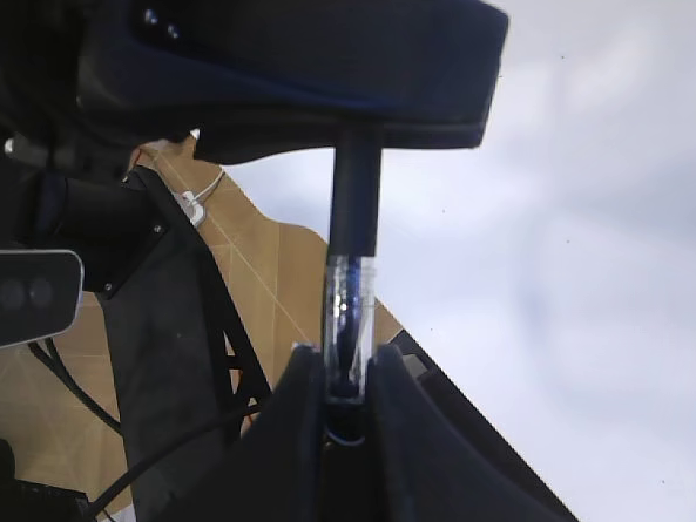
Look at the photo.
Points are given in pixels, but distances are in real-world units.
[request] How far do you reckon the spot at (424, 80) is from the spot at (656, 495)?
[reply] 32.0 centimetres
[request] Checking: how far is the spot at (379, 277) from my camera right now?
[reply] 43.0 centimetres
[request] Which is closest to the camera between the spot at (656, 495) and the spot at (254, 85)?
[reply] the spot at (254, 85)
